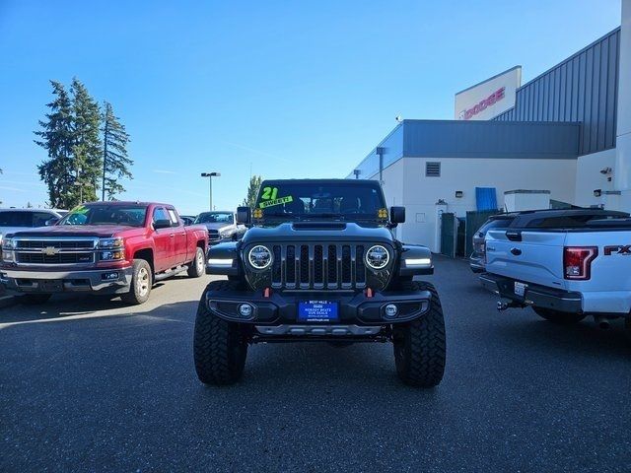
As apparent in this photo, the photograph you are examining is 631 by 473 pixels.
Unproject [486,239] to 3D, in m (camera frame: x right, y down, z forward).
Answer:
(2.56, 0.05, 6.23)

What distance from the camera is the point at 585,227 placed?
4359 mm

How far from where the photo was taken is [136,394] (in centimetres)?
354

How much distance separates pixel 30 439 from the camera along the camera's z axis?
281cm

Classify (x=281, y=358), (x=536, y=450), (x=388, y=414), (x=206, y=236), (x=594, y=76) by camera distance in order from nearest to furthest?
(x=536, y=450)
(x=388, y=414)
(x=281, y=358)
(x=206, y=236)
(x=594, y=76)

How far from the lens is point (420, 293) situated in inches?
130

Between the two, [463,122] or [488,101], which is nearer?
[463,122]

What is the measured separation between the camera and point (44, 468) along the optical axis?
97.5 inches

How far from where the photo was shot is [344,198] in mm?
4988

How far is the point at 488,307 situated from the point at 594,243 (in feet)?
10.9

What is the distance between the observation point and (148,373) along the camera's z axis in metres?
4.00

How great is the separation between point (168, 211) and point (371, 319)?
7.12 metres

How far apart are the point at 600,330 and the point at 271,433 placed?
16.8ft

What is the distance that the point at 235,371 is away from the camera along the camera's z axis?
3.72m

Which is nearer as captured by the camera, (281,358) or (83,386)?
(83,386)

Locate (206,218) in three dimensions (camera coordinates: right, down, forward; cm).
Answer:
(-452, -76, 1727)

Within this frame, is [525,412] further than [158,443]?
Yes

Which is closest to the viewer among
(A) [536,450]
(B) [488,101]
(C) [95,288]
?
(A) [536,450]

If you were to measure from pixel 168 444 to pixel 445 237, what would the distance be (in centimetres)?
1669

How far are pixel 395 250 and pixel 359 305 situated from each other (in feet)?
1.96

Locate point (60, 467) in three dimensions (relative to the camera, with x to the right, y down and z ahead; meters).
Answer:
(-1.52, 1.38, 2.49)

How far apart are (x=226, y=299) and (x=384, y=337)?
1359 millimetres

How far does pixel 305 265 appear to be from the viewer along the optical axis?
11.2 feet
